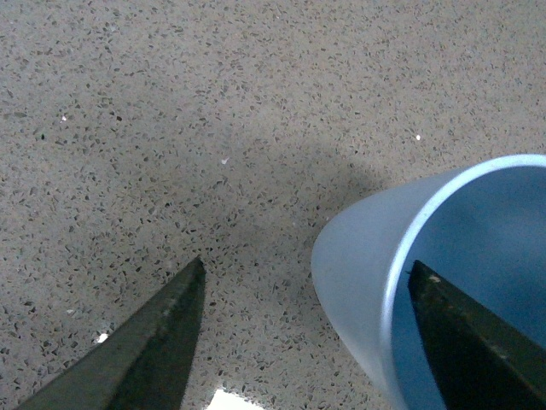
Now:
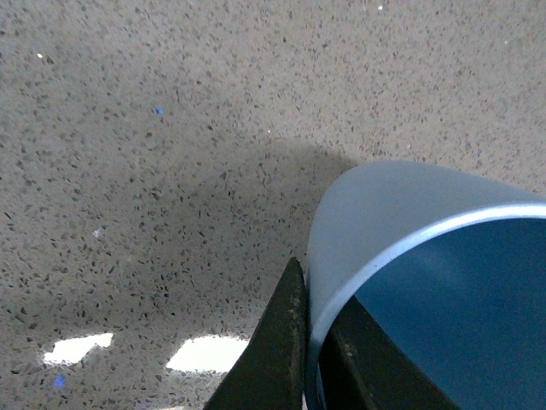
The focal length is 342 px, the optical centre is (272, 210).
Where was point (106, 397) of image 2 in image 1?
out of view
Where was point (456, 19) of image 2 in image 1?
out of view
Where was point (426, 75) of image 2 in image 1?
out of view
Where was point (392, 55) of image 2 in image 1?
out of view
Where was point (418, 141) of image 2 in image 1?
out of view
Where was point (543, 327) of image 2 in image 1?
out of view
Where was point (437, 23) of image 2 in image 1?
out of view
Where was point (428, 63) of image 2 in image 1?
out of view
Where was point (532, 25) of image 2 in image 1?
out of view
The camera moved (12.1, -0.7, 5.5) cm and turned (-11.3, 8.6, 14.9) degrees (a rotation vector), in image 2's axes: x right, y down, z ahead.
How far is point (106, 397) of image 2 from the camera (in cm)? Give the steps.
Same point in image 1: out of view, so can't triangulate
Depth by eye ≈ 14.3 cm
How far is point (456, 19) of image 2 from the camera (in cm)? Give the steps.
Same point in image 1: out of view, so can't triangulate
Depth by eye ≈ 24.5 cm
